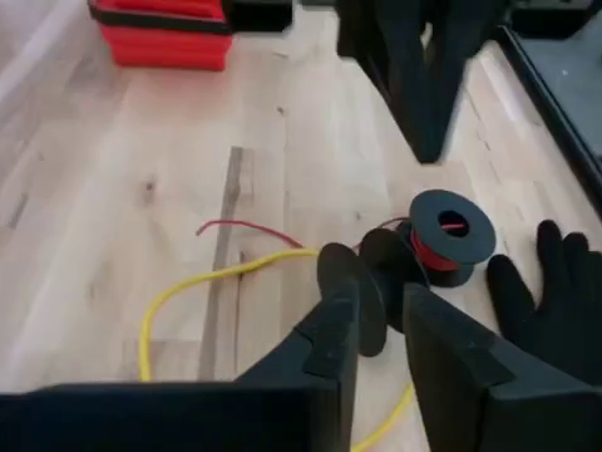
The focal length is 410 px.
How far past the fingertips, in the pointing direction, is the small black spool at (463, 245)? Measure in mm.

166 mm.

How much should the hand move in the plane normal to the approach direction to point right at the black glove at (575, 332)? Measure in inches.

Right 6.0 in; down 4.4 in.

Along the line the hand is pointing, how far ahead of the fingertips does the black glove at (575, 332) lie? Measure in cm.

14.6 cm.

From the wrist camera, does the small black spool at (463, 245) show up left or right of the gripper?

Right.

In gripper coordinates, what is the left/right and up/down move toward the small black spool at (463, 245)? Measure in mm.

Right 72 mm; down 55 mm.

